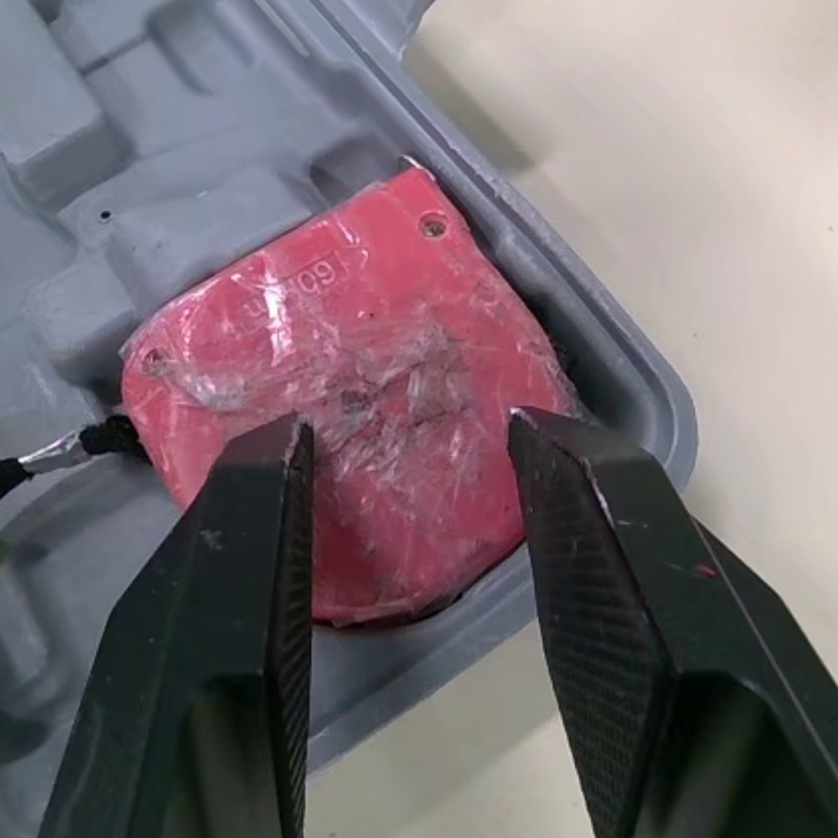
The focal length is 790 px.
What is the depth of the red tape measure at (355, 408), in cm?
11.2
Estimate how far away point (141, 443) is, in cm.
11.7
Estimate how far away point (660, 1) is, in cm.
14.6
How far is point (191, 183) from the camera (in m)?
0.134
